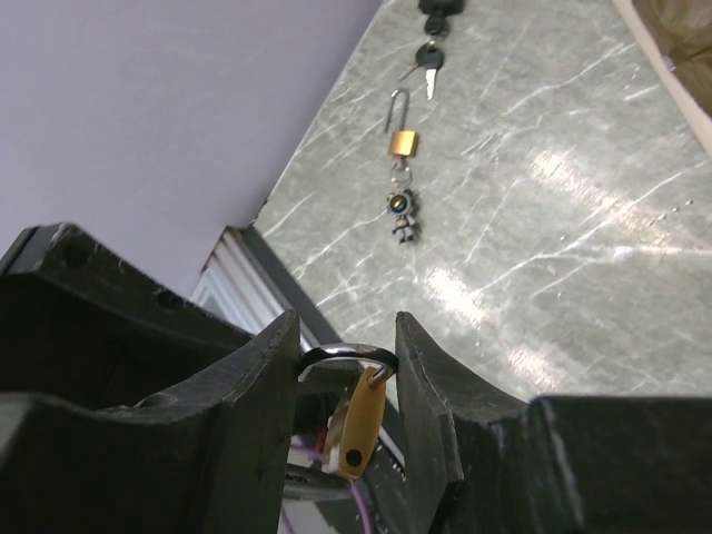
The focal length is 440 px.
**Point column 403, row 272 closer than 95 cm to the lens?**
yes

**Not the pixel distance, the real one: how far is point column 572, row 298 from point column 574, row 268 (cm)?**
2.6

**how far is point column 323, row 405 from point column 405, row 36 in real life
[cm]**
44.1

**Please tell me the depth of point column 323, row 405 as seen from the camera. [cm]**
50.7

